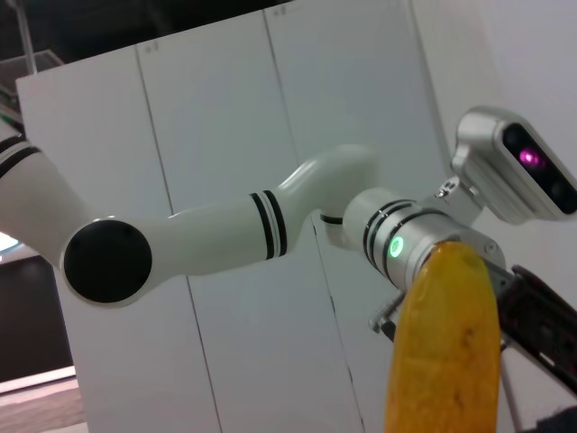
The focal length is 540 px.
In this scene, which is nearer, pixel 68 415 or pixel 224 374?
pixel 224 374

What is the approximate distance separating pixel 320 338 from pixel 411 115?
1.973 feet

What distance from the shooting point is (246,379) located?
4.517 feet

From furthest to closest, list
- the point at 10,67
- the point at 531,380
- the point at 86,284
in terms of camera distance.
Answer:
the point at 10,67
the point at 531,380
the point at 86,284

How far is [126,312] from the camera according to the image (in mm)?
1409

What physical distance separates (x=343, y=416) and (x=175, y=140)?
2.687 ft

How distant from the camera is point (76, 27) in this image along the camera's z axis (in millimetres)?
4021

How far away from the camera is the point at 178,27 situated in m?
4.09

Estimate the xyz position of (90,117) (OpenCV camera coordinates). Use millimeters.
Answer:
(-538, -265, 1450)

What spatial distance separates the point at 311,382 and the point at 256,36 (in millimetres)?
894

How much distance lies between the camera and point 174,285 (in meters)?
1.40

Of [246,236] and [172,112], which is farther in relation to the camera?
[172,112]

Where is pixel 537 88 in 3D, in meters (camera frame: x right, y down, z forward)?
(0.376, -0.200, 0.854)

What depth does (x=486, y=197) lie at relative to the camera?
0.35 meters

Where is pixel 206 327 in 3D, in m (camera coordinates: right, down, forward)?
(-0.225, 0.276, 1.388)

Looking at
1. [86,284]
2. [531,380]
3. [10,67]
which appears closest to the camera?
[86,284]

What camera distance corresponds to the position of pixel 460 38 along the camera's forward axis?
3.684 feet

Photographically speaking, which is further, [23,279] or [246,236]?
[23,279]

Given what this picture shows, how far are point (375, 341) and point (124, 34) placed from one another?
3566 mm

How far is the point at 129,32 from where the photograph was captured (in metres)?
4.13

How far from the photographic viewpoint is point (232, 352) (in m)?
1.38

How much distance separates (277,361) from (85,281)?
106.0 centimetres

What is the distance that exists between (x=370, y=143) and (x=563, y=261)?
60.4 cm
